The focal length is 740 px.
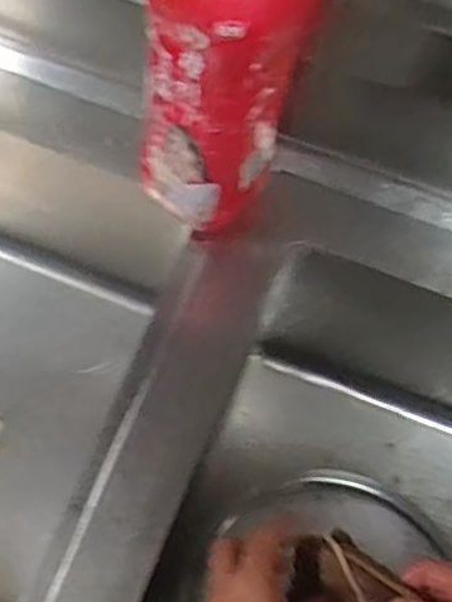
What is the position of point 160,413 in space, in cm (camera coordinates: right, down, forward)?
(-4.5, 7.9, 51.2)

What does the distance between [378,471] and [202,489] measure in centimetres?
20.3

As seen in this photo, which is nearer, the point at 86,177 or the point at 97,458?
the point at 97,458

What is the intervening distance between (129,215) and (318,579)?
33.7cm

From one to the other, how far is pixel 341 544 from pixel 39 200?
0.42 m

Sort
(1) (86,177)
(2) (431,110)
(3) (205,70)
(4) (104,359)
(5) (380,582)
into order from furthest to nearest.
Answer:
(4) (104,359)
(1) (86,177)
(2) (431,110)
(5) (380,582)
(3) (205,70)

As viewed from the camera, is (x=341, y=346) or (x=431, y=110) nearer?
(x=431, y=110)

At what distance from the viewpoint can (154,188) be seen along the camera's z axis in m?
0.55

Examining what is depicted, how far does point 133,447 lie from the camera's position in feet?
1.64

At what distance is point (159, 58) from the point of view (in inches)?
17.17

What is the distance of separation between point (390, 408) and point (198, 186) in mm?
358

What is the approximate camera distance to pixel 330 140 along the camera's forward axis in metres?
0.63

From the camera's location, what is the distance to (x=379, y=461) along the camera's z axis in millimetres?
760

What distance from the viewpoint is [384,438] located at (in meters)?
0.76

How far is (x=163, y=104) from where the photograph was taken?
18.48 inches

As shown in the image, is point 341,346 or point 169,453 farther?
point 341,346

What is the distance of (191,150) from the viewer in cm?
48.8

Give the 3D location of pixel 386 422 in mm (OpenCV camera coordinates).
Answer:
(161, 123, 756)

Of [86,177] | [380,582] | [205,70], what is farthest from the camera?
[86,177]

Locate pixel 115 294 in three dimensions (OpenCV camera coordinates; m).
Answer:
(-0.114, -0.006, 0.762)

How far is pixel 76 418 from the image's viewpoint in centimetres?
75.7

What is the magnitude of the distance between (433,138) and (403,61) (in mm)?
61

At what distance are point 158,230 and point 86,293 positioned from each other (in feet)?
0.54
